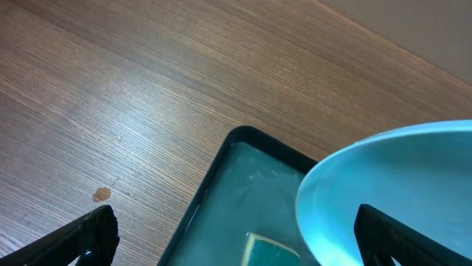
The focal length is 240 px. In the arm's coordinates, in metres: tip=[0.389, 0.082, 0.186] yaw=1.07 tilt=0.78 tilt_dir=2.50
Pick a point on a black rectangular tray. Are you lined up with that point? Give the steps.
Black rectangular tray: pixel (246, 134)
Spot straight below the gripper: (211, 214)
Gap right in the picture ≈ 0.037 m
Gap up in the picture ≈ 0.093 m
Picture right, in the arm's axes = (cos(yaw), sin(yaw)) = (cos(1.07), sin(1.07)) = (0.480, 0.877)
Picture up, in the arm's axes = (-sin(yaw), cos(yaw)) = (-0.877, 0.480)
Move = gap right × picture right + gap up × picture up = 0.037 × (0.480, 0.877) + 0.093 × (-0.877, 0.480) = (-0.064, 0.077) m
Target = tip + move = (0.389, 0.082) + (-0.064, 0.077) = (0.325, 0.159) m
Length of the move = √((-0.064)² + 0.077²) = 0.100 m
Lined up (within 0.02 m)? 0.100 ≥ 0.02, so no
